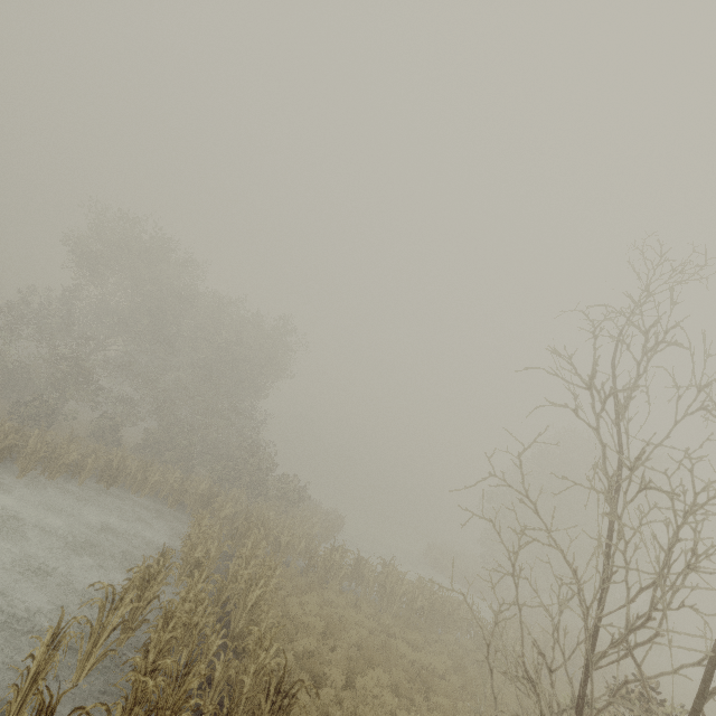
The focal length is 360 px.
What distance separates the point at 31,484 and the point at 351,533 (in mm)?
28601

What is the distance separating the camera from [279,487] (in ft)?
83.4

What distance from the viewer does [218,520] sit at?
1670 centimetres

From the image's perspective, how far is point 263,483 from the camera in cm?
2550

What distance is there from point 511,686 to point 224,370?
2469 cm

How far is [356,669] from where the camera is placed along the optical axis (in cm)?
934

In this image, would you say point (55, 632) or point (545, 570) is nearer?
point (55, 632)

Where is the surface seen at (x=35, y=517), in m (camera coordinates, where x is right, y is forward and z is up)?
(-10.71, 11.88, -5.29)

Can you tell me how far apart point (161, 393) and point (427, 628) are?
23477mm

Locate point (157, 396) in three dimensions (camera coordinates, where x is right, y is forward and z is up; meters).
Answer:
(-16.40, 29.23, -3.15)

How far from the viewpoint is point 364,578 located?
18000mm

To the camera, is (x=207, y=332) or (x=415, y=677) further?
(x=207, y=332)

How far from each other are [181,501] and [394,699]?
1689 centimetres

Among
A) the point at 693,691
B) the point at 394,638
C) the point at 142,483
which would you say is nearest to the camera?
the point at 394,638

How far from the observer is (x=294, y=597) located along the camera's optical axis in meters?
12.4

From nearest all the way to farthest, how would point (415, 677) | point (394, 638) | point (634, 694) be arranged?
point (634, 694)
point (415, 677)
point (394, 638)

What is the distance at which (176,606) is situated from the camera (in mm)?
6875

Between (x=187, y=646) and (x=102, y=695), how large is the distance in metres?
1.87

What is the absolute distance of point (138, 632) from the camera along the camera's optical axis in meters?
8.27

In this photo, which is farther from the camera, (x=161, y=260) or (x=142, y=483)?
(x=161, y=260)

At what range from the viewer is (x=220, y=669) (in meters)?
6.53

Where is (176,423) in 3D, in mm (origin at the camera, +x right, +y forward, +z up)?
(-14917, 29375, -5370)
